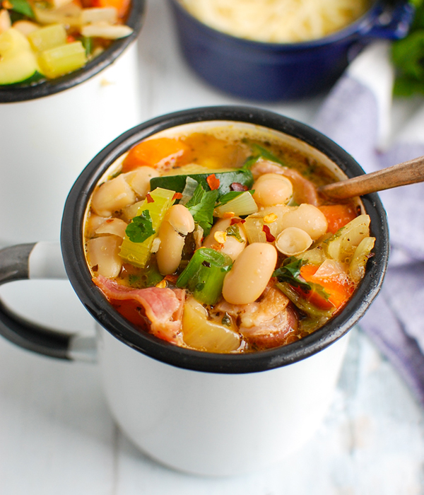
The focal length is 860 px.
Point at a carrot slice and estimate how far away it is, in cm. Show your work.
Pixel: (153, 153)
Endpoints: (122, 162), (186, 145)
Size in the image = √((186 - 122)² + (162 - 145)²) = 66 px
Physical size ≈ 1.9 cm
Depth = focal length × physical size / size in the image = 860 × 1.9 / 66 = 24.8 cm
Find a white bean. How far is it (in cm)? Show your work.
Pixel: (250, 274)
Endpoints: (230, 303), (271, 244)
Size in the image = √((271 - 230)² + (303 - 244)²) = 72 px
Physical size ≈ 1.8 cm
Depth = focal length × physical size / size in the image = 860 × 1.8 / 72 = 21.5 cm
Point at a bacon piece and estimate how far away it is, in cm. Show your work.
Pixel: (152, 305)
Endpoints: (92, 280), (181, 323)
Size in the image = √((181 - 92)² + (323 - 280)²) = 99 px
Physical size ≈ 2.4 cm
Depth = focal length × physical size / size in the image = 860 × 2.4 / 99 = 20.8 cm
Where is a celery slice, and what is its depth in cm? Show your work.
Pixel: (157, 218)
Endpoints: (131, 263), (166, 189)
Size in the image = √((166 - 131)² + (263 - 189)²) = 82 px
Physical size ≈ 2.1 cm
Depth = focal length × physical size / size in the image = 860 × 2.1 / 82 = 22.0 cm
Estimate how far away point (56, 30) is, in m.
0.266
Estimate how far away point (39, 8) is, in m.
0.280
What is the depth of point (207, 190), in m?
0.232
